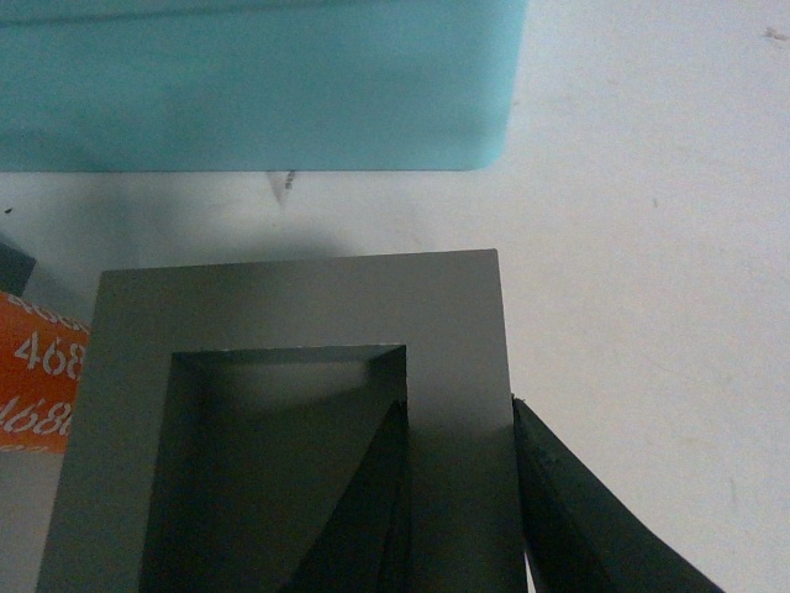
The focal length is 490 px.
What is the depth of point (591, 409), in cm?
17.0
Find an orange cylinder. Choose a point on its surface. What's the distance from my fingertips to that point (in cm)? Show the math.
Where the fingertips would meet: at (434, 412), depth: about 10.0 cm
Orange cylinder: at (42, 342), depth: about 14.5 cm
Forward = object depth - fingertip depth = 14.5 - 10.0 = 4.5 cm
Right of the fingertips: about -11.3 cm
Down from the fingertips: about -1.0 cm
Total distance = sqrt(forward^2 + right^2 + down^2) = sqrt(4.5^2 + (-11.3)^2 + (-1.0)^2) = 12.2 cm
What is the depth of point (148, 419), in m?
0.09
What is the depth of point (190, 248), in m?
0.22
